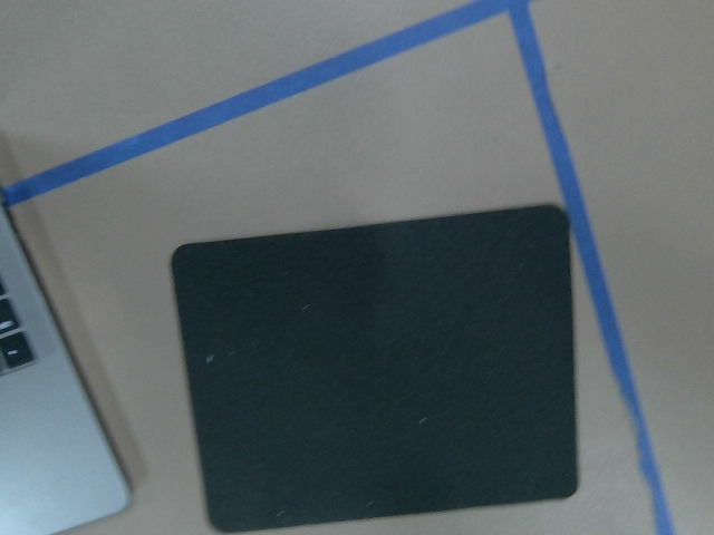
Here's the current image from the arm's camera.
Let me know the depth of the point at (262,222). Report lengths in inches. 10.4 inches
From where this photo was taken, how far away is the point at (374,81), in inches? 10.0 inches
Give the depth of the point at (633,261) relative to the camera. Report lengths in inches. 10.6 inches
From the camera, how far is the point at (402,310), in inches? 10.7 inches
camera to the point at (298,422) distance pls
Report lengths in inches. 11.1 inches
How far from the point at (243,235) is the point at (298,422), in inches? 4.2 inches
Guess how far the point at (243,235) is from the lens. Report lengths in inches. 10.5 inches
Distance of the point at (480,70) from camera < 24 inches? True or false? true
